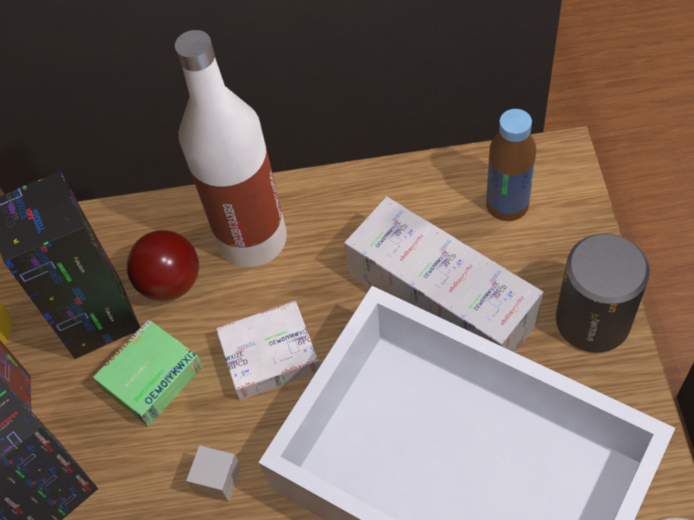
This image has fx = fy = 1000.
<question>what depth is the bottle located at column 511, row 167 at
In m, please. Just the number.</question>
<answer>0.984</answer>
<question>What is the depth value of the can located at column 601, row 292, in m? Just the number.</question>
<answer>0.891</answer>
<question>Tell me the distance from the camera to the box located at column 148, row 372. In m, please. Just the number.</question>
<answer>0.978</answer>
<question>Which one is closer up, the point at column 18, row 185 or the point at column 264, row 237?</question>
<answer>point at column 264, row 237</answer>
<question>Which is the closer of the two, the point at column 467, row 100 or the point at column 522, row 191?</question>
<answer>point at column 522, row 191</answer>
<question>I need the actual distance from the can located at column 601, row 292 to the point at column 522, row 191, not the on-screen one. In m, please. Just the number.</question>
<answer>0.171</answer>
